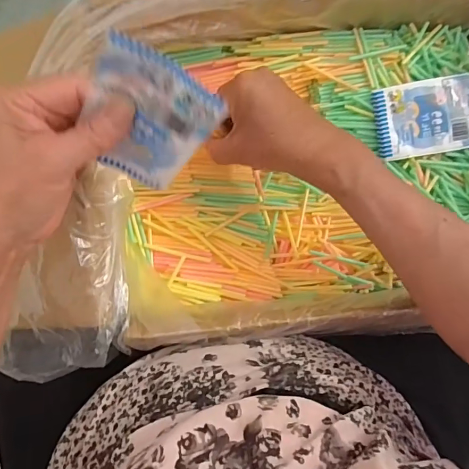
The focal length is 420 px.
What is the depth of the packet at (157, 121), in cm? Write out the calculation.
Edge pixels: (98, 57), (224, 119)
Physical span ≈ 8.4 cm
Span in the image = √((224 - 98)² + (119 - 57)²) = 140 px
Distance from the camera = focal length × physical span / span in the image = 420 × 8.4 / 140 = 25.2 cm
